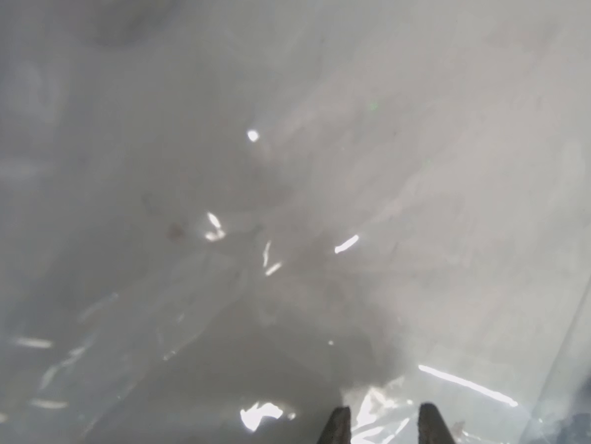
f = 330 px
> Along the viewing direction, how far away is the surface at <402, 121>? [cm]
Roughly 8.4 cm from the viewpoint.
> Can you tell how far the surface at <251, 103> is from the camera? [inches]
It's roughly 2.8 in from the lens.
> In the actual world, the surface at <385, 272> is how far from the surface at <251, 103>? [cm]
I'd say 5.8 cm.
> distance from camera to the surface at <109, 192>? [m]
It's 0.066 m away.
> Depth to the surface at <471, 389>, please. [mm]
124 mm.
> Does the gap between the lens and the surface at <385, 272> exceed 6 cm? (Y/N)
Y.
